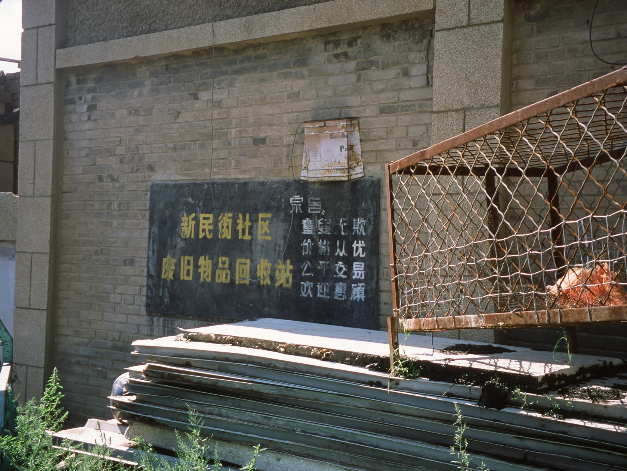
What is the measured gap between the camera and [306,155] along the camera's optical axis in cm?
484

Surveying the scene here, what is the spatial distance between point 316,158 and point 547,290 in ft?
9.51

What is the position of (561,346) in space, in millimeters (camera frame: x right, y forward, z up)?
(1652, 3660, -740)

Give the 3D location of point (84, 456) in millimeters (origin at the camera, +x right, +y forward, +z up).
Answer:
(-1192, 2822, -1152)

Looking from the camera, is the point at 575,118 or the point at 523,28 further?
the point at 523,28

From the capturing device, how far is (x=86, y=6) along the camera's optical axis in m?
6.15

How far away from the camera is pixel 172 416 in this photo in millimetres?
2862

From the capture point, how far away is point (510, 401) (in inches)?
86.1

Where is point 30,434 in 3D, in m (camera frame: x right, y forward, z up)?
(-1.54, 2.95, -1.08)

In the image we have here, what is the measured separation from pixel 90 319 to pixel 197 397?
3.70 m

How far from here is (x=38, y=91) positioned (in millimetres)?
6320

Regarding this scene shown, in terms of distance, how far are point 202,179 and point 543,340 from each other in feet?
11.1

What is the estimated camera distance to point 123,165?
5899 millimetres

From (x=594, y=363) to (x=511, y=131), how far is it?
46.5 inches

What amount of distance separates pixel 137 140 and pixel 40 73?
1666 mm

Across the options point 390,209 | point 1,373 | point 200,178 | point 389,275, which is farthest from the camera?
point 200,178

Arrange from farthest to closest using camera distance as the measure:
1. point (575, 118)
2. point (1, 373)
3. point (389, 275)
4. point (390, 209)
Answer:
point (389, 275), point (1, 373), point (390, 209), point (575, 118)

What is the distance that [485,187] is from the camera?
2.76m

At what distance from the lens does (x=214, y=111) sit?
5.36 metres

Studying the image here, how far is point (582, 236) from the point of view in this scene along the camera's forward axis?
1938 mm

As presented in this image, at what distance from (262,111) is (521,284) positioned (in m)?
3.50

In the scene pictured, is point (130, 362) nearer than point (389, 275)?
No
